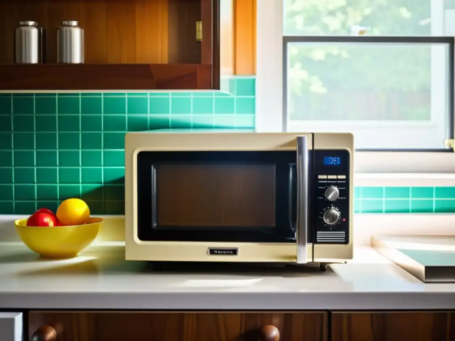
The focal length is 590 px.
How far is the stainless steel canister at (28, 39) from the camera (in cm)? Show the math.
Edges: (29, 20), (29, 63)
True size ≈ 11.4 cm
Size in the image = 63 - 20 = 43 px
Depth = focal length · true size / size in the image = 590 · 11.4 / 43 = 156.4 cm
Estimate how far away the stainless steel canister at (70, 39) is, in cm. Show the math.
Edges: (70, 20), (70, 63)
True size ≈ 11.3 cm
Size in the image = 63 - 20 = 43 px
Depth = focal length · true size / size in the image = 590 · 11.3 / 43 = 155.0 cm
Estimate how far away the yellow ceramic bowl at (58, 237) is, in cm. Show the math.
Edges: (14, 226), (101, 225)
True size ≈ 23.2 cm
Size in the image = √((101 - 14)² + (226 - 225)²) = 87 px
Depth = focal length · true size / size in the image = 590 · 23.2 / 87 = 157.3 cm
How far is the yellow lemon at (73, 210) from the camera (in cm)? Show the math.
Edges: (56, 211), (90, 211)
True size ≈ 9.3 cm
Size in the image = 90 - 56 = 34 px
Depth = focal length · true size / size in the image = 590 · 9.3 / 34 = 161.4 cm
